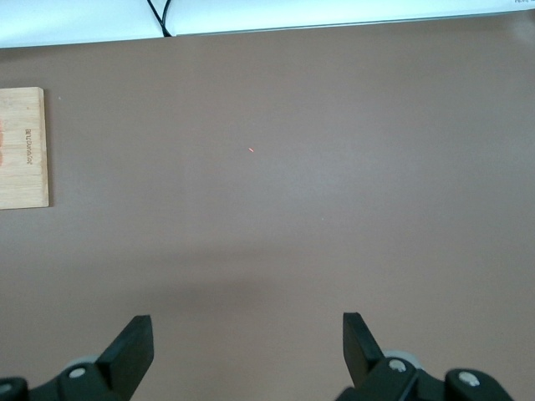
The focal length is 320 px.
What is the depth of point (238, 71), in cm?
64.6
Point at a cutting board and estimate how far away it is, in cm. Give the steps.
Position in the image: (22, 148)
Opposite edges: (24, 88), (24, 207)
Apparent size = 207 − 88 = 119 px
True size ≈ 23.8 cm
Distance = focal length × true size ÷ apparent size = 320 × 23.8 ÷ 119 = 64.0 cm
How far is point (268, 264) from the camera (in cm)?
63.8
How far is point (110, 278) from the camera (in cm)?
64.1
